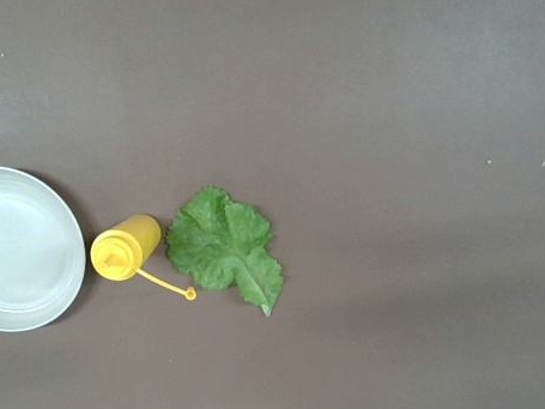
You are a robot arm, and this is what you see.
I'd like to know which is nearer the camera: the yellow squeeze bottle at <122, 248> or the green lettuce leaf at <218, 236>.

the yellow squeeze bottle

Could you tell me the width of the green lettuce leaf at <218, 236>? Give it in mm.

about 143 millimeters

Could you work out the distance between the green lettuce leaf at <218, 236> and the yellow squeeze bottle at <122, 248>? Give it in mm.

about 160 millimeters

